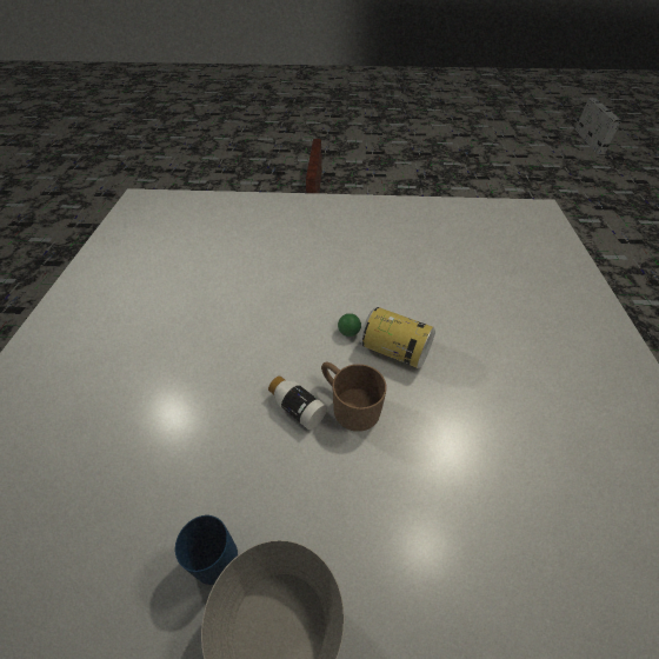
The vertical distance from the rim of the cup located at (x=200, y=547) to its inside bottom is 6.8 centimeters.
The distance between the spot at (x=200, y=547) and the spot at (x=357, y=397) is 29.8 centimeters.
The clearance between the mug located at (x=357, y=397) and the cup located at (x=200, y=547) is 21.1 centimeters.
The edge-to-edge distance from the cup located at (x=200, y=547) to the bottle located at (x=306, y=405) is 17.1 centimeters.
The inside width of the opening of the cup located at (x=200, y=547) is 5.4 centimeters.
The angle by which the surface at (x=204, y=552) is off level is 1°.
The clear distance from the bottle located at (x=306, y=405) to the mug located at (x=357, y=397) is 1.0 centimeters.
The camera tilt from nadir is 42°.
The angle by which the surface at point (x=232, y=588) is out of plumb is 17°.
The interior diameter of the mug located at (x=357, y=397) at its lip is 7.4 centimeters.
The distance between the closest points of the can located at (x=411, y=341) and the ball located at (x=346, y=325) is 1.5 centimeters.
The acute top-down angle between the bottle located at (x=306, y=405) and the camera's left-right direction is 42°.
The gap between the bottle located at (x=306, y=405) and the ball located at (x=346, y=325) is 13.7 centimeters.
